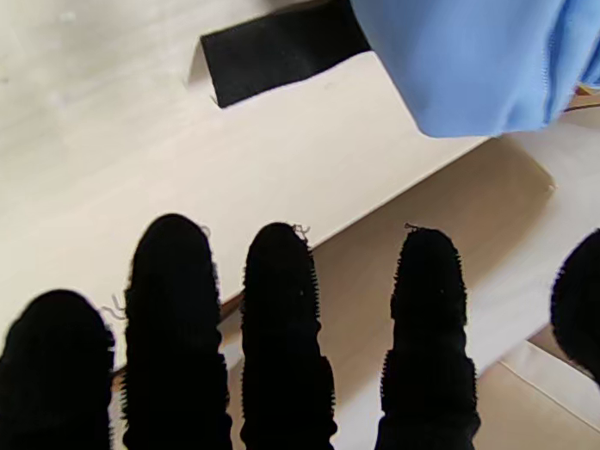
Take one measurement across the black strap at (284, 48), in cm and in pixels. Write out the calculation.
True span ~ 2.7 cm
Opposite edges: (271, 12), (296, 82)
Span in the image = sqrt((296 - 271)**2 + (82 - 12)**2) = 74 px
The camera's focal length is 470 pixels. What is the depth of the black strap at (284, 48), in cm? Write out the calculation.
Depth = focal length * true span / span in the image = 470 * 2.7 / 74 = 17.1 cm
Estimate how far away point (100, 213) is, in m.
0.200
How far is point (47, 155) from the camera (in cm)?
16.1
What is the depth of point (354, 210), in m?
0.370
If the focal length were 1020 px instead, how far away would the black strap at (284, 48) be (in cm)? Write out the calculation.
Depth = focal length * true span / span in the image = 1020 * 2.7 / 74 = 37.2 cm
